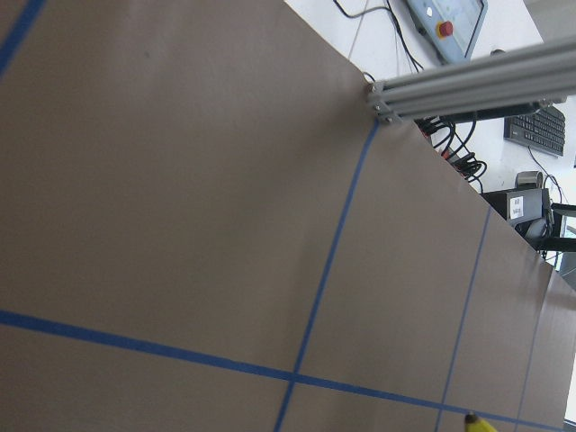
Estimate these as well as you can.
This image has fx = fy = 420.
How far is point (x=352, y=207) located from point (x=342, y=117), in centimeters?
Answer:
11.6 centimeters
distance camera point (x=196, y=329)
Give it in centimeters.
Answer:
41.4 centimeters
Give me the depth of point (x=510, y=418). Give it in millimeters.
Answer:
974 millimeters
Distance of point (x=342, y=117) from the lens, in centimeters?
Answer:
52.3 centimeters
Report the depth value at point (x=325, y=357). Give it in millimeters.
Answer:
545 millimeters
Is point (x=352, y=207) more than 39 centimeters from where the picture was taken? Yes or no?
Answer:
yes
